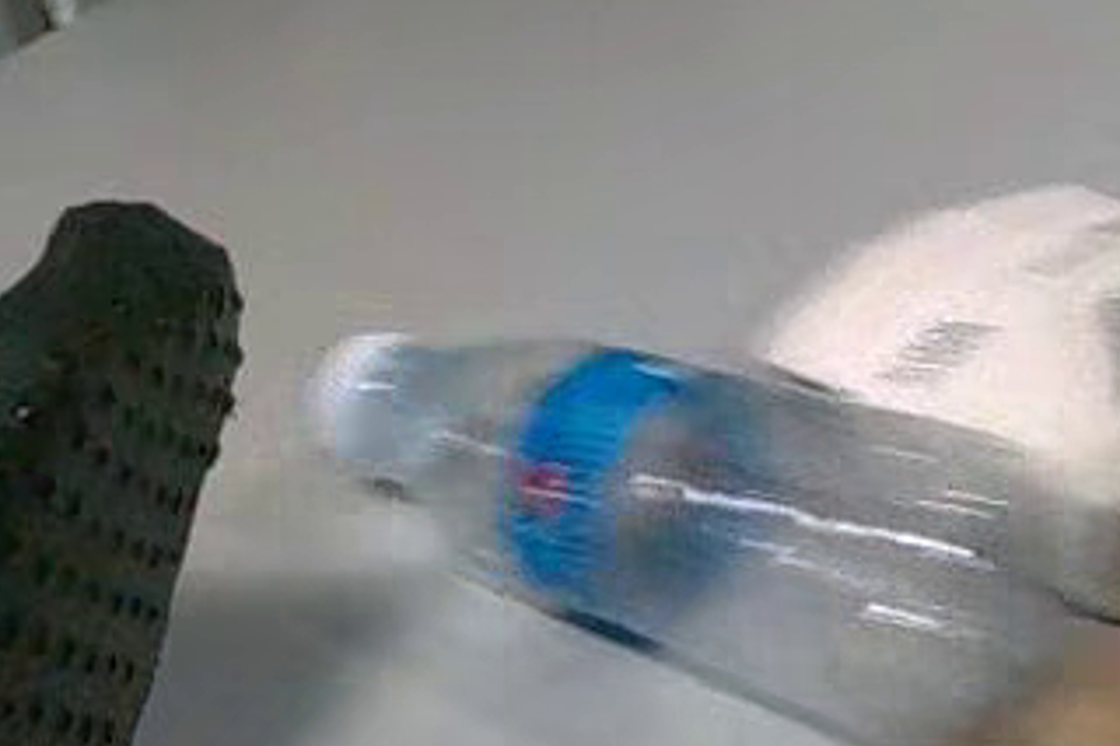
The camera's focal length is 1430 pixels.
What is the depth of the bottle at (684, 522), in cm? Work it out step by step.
Physical size ≈ 5.0 cm
Opposite edges: (635, 642), (744, 380)
Apparent size = √((744 − 635)² + (642 − 380)²) = 284 px
Distance from the camera = focal length × physical size ÷ apparent size = 1430 × 5.0 ÷ 284 = 25.2 cm
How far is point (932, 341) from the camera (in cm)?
28.0
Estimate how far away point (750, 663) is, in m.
0.232
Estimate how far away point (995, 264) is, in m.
0.302
